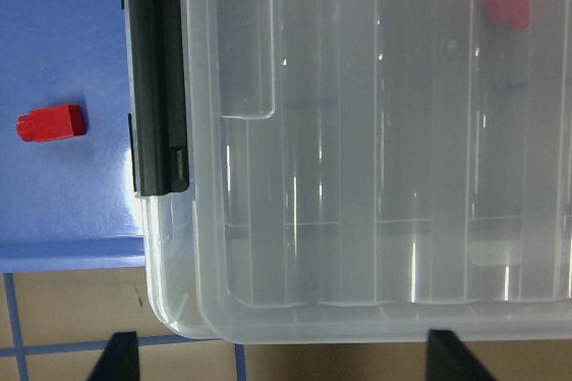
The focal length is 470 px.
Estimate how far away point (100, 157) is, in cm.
48.3
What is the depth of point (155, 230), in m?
0.319
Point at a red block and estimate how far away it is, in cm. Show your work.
Pixel: (51, 123)
Opposite edges: (16, 129), (84, 118)
Size in pixels = sqrt((84 - 16)**2 + (129 - 118)**2) = 69 px
Real size ~ 6.4 cm
Depth = focal length * real size / size in pixels = 470 * 6.4 / 69 = 43.6 cm
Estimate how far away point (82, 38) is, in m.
0.468
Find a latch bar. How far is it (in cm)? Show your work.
Pixel: (158, 62)
Opposite edges: (131, 58), (182, 56)
Size in pixels = sqrt((182 - 131)**2 + (58 - 56)**2) = 51 px
Real size ~ 3.3 cm
Depth = focal length * real size / size in pixels = 470 * 3.3 / 51 = 30.4 cm
